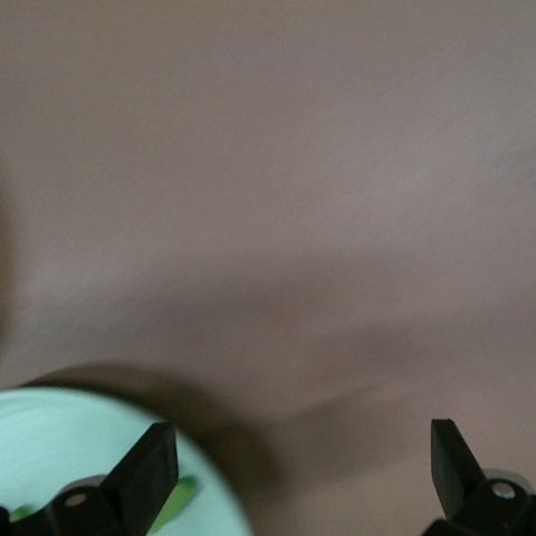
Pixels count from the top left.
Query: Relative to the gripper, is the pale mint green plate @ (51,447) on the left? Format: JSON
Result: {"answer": true}
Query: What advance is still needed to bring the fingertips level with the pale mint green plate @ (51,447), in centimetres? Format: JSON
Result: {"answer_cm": 5.2}
